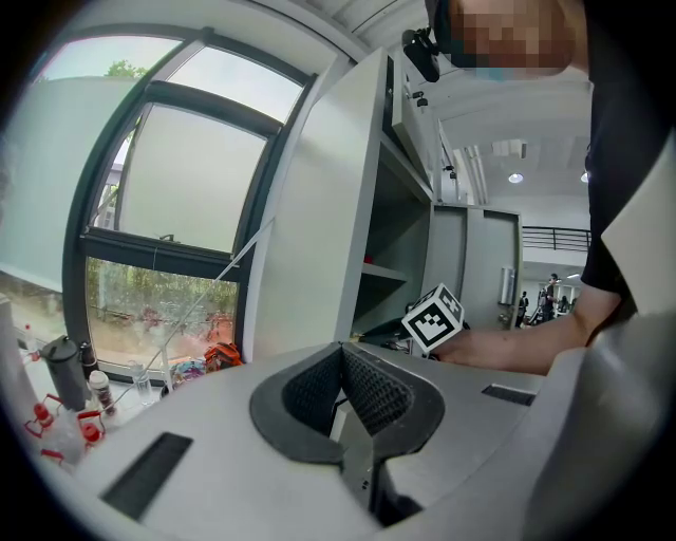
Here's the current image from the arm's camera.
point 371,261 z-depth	52.0 cm
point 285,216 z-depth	42.1 cm
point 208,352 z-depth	53.2 cm
